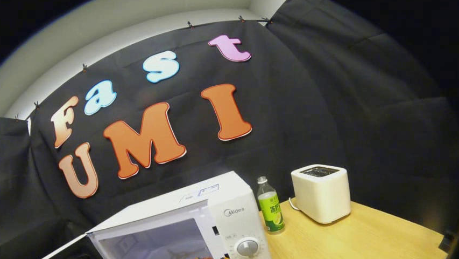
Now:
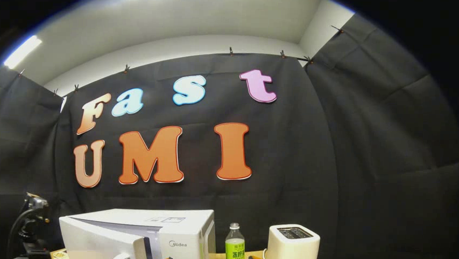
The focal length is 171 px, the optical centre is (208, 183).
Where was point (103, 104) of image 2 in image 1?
[72, 108]
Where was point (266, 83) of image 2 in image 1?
[236, 45]
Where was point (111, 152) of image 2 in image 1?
[100, 152]
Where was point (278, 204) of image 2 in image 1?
[287, 150]
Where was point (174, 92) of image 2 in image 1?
[146, 72]
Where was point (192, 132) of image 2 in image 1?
[179, 104]
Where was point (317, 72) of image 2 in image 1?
[280, 29]
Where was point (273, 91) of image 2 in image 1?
[246, 51]
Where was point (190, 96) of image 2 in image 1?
[165, 71]
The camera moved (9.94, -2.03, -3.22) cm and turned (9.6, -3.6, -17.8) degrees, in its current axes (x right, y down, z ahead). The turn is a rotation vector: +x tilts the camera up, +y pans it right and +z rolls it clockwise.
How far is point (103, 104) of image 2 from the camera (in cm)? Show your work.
In image 1: (72, 108)
Lens distortion: too large to triangulate
Estimated depth: about 83.1 cm
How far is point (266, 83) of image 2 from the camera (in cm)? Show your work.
In image 1: (236, 45)
Lens distortion: too large to triangulate
Estimated depth: about 75.9 cm
